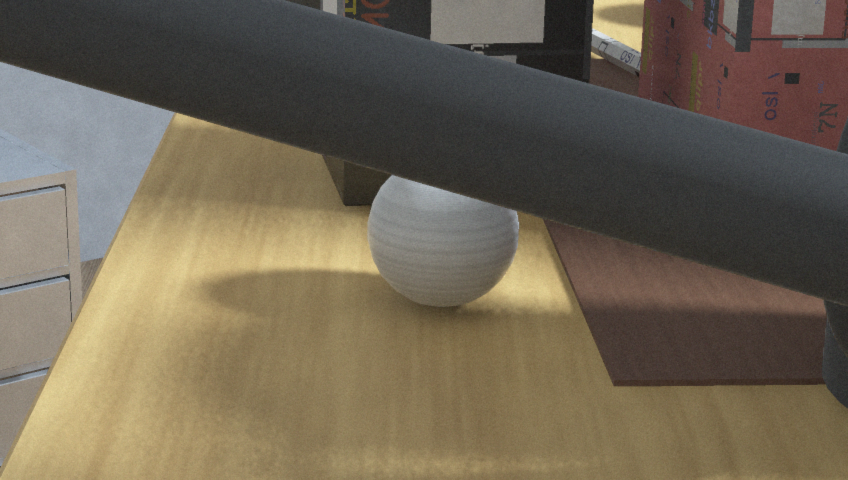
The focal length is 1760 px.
In camera coordinates, the point at (450, 164) has a depth of 27 centimeters.
For the ball at (439, 242) versus the point at (825, 154), closer to the camera is the point at (825, 154).
Along the camera's viewing axis, the point at (338, 170) is 55 centimeters out.
The point at (76, 96) sits 308 centimeters from the camera.
Taking depth into account, the point at (647, 130) and the ball at (439, 242) are 19 centimeters apart.
Measured from the camera, the farther of the point at (647, 130) and the point at (846, 1) is the point at (846, 1).
Seen from the camera, the point at (206, 7) lies at a depth of 27 centimeters.
